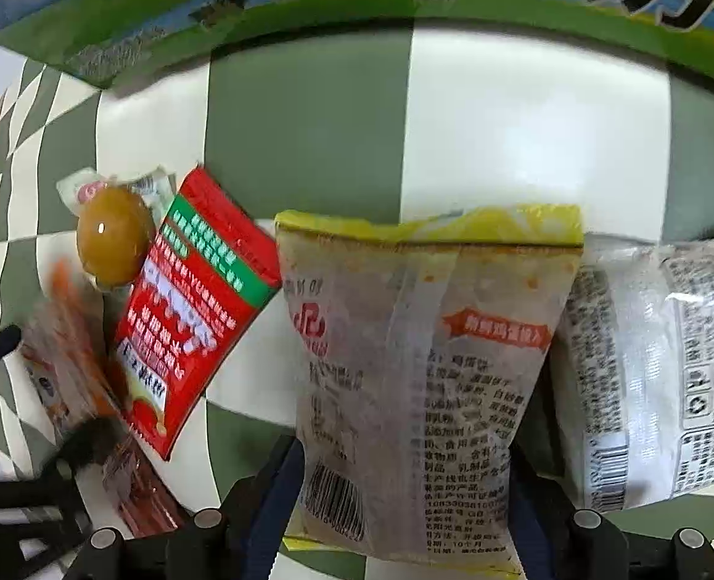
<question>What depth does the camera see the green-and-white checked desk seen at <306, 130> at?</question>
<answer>10.0 centimeters</answer>
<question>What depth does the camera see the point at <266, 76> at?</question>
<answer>10.3 centimeters</answer>
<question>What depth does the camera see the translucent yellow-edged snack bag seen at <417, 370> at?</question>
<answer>8.7 centimeters</answer>
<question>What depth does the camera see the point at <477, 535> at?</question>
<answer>8.4 centimeters</answer>
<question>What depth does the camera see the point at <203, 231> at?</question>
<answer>11.3 centimeters</answer>
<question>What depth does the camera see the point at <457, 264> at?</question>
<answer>8.5 centimeters</answer>
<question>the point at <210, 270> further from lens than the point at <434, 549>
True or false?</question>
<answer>true</answer>
